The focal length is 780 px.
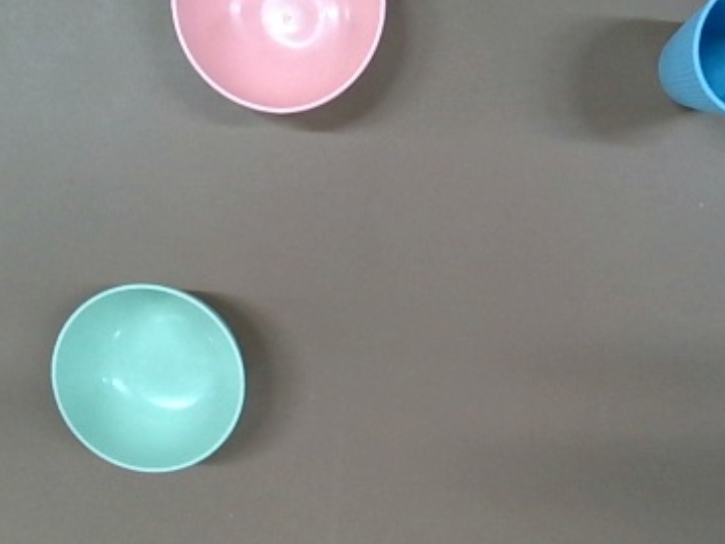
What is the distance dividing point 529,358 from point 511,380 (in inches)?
0.84

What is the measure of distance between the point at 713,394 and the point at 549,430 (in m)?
0.13

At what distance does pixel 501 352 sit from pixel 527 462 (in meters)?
0.09

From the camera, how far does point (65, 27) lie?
0.56m

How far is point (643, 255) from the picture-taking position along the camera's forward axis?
1.830 ft

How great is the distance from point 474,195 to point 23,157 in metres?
0.33

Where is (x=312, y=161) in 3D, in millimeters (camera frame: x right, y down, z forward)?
(-36, -78, 563)

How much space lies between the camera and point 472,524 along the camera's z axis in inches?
23.43

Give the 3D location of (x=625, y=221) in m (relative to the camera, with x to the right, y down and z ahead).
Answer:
(0.189, -0.036, 0.555)

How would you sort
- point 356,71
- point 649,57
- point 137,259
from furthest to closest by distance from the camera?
point 137,259, point 649,57, point 356,71

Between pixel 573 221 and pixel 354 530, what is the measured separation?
0.29 meters

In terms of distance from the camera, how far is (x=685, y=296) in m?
0.56

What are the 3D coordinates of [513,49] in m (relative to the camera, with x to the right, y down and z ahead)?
(0.105, -0.154, 0.543)

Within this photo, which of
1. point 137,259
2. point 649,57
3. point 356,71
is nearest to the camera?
point 356,71

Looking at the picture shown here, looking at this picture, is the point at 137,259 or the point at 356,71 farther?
the point at 137,259

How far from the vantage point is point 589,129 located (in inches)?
21.56

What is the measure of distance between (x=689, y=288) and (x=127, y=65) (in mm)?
434

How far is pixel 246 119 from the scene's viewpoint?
561 mm

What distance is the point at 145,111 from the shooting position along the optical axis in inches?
22.23

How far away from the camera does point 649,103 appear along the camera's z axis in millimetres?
543

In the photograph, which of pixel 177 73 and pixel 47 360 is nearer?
pixel 177 73

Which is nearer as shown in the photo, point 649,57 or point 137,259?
point 649,57

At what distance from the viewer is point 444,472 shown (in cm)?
59.0
